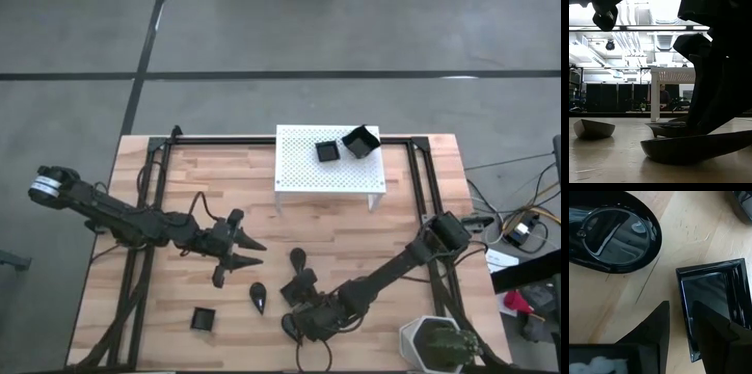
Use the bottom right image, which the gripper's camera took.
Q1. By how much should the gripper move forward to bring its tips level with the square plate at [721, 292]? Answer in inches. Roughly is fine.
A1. approx. 1 in

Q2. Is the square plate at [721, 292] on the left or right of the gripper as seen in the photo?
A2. right

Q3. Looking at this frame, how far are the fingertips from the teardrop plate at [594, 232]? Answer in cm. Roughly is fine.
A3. approx. 7 cm

